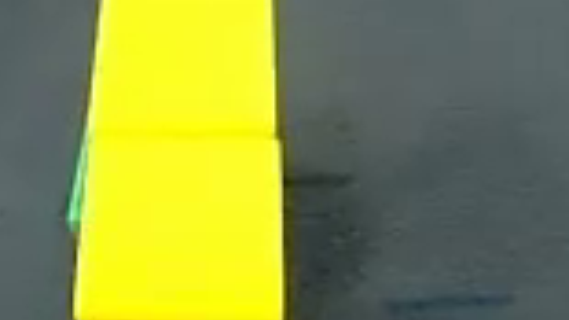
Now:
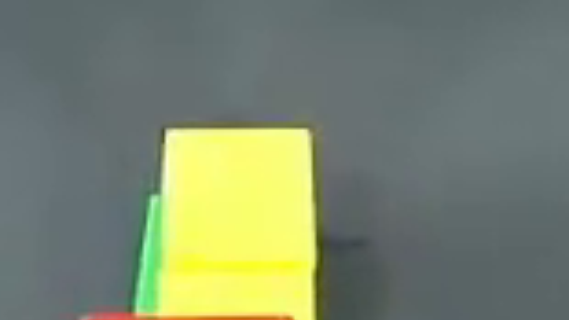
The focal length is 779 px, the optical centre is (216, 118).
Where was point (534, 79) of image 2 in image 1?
[530, 19]
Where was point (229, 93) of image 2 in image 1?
hidden
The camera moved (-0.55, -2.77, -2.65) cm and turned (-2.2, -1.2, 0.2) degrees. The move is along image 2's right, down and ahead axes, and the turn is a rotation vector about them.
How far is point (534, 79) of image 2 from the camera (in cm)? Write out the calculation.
In image 1: (530, 19)
Lens distortion: too large to triangulate
Depth by eye: about 26.0 cm
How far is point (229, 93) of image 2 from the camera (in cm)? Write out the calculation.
In image 1: hidden, so can't triangulate
Depth by eye: about 26.4 cm
